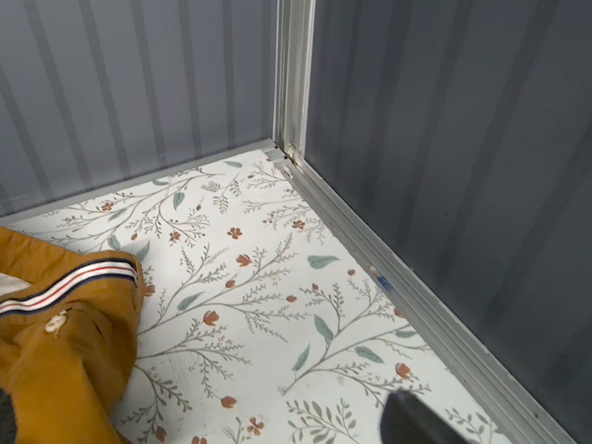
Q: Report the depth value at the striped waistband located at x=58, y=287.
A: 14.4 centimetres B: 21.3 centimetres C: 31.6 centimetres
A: C: 31.6 centimetres
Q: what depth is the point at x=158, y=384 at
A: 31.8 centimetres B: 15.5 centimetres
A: A: 31.8 centimetres
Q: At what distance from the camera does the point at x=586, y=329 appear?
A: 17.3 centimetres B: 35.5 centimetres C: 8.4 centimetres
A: B: 35.5 centimetres
